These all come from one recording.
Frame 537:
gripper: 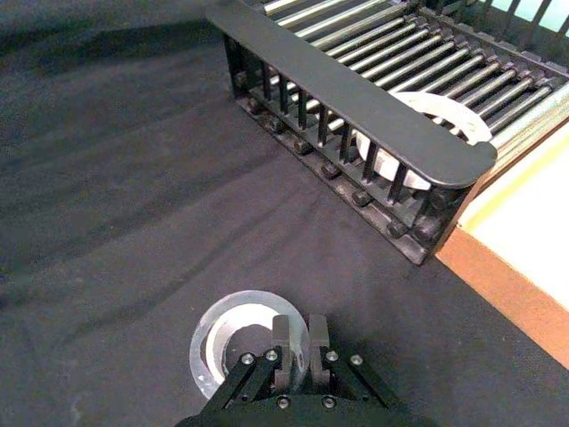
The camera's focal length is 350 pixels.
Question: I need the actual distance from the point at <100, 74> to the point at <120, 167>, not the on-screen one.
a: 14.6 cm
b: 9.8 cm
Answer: a: 14.6 cm

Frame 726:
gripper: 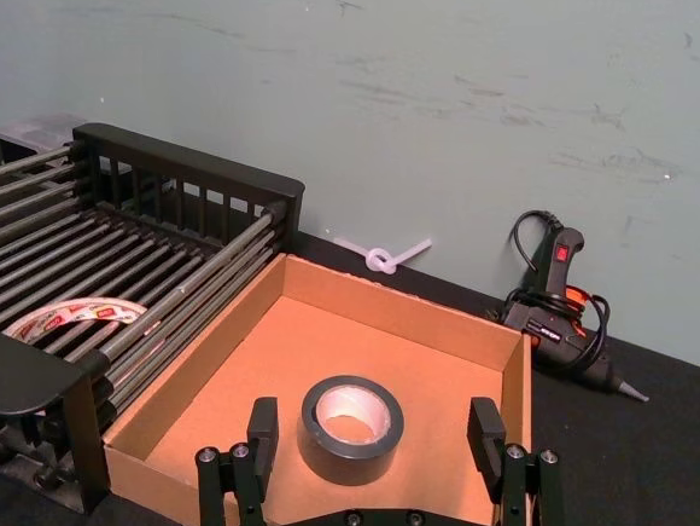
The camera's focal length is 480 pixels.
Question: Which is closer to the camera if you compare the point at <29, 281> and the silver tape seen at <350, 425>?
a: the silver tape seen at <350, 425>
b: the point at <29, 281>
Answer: a: the silver tape seen at <350, 425>

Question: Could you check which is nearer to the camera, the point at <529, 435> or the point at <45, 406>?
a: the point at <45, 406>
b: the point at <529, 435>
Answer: a: the point at <45, 406>

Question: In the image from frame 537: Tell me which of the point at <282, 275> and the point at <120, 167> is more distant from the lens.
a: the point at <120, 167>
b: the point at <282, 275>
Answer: a: the point at <120, 167>

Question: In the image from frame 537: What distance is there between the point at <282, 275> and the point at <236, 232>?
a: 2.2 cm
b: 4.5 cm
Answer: b: 4.5 cm

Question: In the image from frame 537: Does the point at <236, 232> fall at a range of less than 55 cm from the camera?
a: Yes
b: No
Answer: a: Yes

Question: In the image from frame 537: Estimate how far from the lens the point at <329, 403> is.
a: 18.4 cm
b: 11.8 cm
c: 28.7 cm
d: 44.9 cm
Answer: b: 11.8 cm

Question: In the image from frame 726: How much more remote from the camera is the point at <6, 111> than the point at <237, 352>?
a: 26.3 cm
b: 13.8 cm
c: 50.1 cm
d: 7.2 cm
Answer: a: 26.3 cm

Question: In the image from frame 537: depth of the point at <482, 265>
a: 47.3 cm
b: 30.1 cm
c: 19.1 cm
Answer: c: 19.1 cm

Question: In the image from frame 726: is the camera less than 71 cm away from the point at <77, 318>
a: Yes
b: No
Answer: a: Yes

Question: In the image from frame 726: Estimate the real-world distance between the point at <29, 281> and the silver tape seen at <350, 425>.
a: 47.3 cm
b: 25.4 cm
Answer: b: 25.4 cm

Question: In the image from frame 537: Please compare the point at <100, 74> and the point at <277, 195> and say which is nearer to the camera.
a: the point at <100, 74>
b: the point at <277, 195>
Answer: b: the point at <277, 195>

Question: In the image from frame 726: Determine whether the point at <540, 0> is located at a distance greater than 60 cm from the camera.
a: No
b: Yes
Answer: a: No

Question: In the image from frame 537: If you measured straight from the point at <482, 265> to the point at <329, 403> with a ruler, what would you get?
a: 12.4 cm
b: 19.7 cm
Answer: a: 12.4 cm

